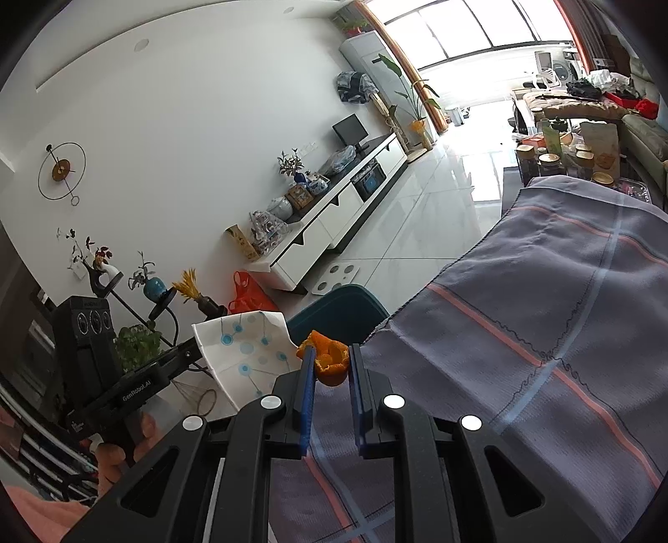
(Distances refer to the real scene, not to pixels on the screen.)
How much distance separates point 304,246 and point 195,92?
157.9cm

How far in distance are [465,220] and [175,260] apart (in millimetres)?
1888

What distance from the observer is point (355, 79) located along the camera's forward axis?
2167 millimetres

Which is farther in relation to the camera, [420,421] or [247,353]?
[247,353]

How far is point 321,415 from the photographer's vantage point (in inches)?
7.07

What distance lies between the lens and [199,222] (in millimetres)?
1559

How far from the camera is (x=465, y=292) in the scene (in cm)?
18.3

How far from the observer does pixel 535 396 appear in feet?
0.329

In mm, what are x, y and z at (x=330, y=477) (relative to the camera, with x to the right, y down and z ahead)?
(1, 128, 139)

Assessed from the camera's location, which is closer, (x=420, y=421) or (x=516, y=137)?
(x=420, y=421)

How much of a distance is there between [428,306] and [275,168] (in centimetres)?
202.9

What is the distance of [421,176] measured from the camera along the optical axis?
2.178 m

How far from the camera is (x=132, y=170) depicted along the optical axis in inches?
47.89

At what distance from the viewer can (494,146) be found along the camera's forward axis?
186.4 centimetres

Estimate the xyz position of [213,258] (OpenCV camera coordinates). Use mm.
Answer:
(-803, -202, 1642)

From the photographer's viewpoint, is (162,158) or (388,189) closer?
(162,158)

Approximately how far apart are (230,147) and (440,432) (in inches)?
81.56
